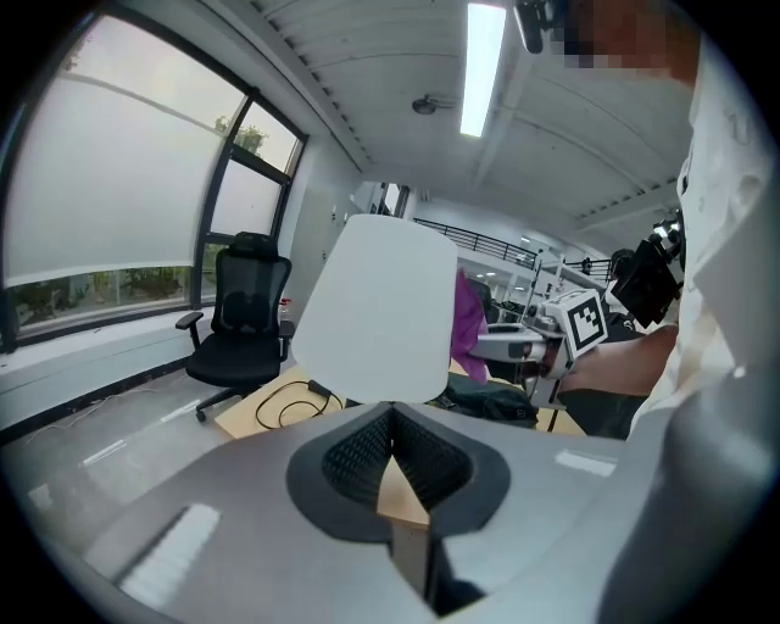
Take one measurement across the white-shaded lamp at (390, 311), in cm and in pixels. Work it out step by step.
Actual size ~ 15.3 cm
Endpoints: (308, 300), (452, 321)
Size in pixels = sqrt((452 - 308)**2 + (321 - 300)**2) = 146 px
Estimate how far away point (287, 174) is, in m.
1.745
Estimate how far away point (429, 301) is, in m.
0.175
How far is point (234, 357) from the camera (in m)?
0.842
